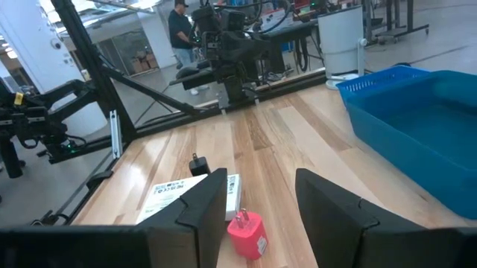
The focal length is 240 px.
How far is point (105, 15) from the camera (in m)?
4.02
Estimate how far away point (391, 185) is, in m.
0.32
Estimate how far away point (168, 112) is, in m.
0.84
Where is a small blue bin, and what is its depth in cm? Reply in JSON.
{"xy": [414, 118], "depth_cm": 43.4}
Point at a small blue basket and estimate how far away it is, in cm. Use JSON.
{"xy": [370, 83], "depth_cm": 54.0}
